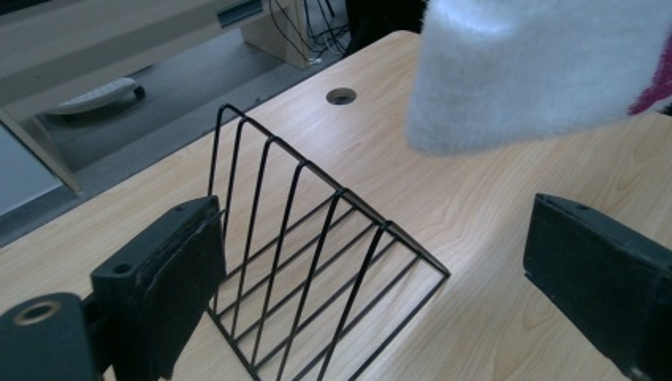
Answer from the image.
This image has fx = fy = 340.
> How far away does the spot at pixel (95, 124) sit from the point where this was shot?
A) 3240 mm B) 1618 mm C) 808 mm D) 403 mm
B
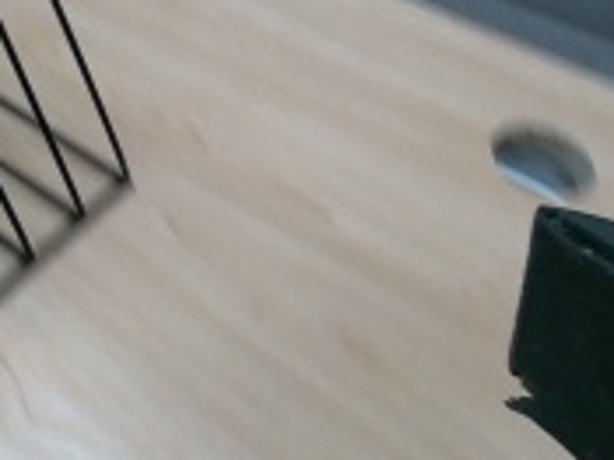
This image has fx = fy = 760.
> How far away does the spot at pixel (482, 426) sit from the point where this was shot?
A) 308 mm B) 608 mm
A
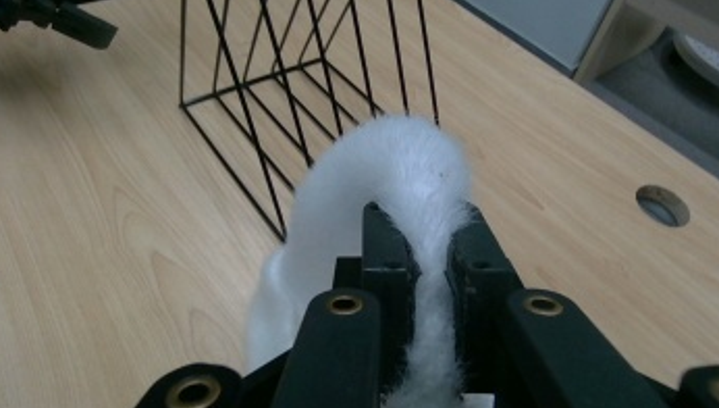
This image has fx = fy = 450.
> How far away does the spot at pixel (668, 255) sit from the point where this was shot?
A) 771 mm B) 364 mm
B
